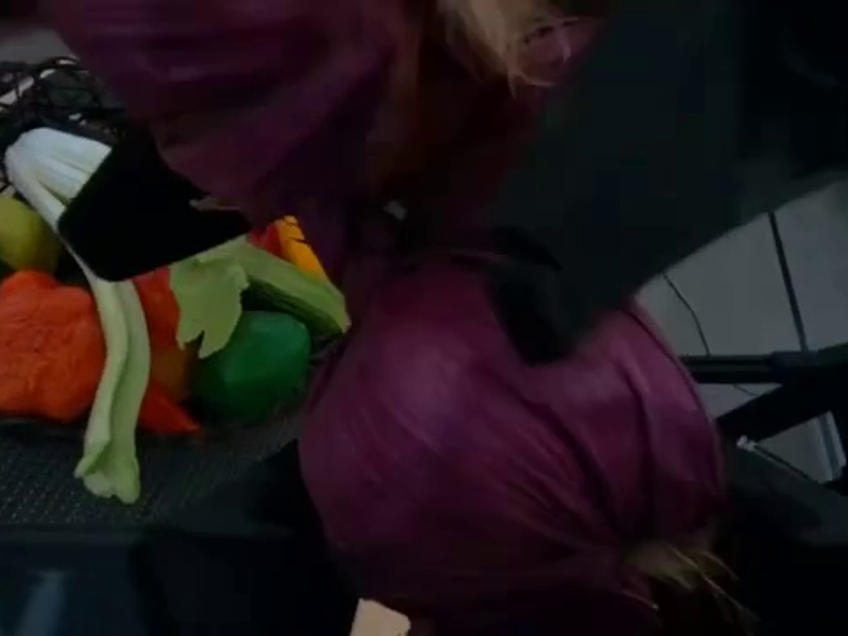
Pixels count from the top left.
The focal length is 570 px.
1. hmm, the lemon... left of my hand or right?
Looks like left.
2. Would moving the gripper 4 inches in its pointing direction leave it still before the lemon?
yes
